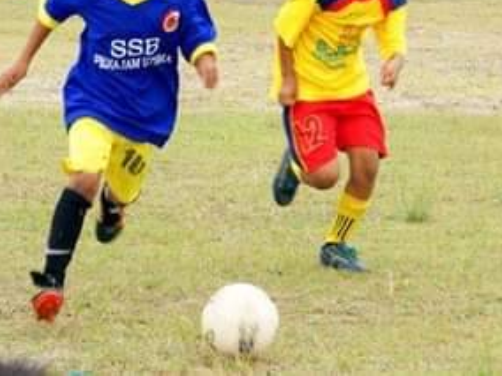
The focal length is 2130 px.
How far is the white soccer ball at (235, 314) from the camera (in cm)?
672.7
